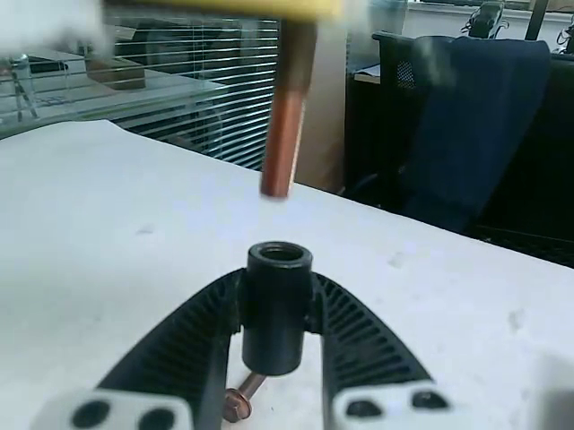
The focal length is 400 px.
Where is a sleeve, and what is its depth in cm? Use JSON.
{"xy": [275, 305], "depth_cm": 11.6}
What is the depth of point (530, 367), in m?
0.31
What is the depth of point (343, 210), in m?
0.52
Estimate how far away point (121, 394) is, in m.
0.08
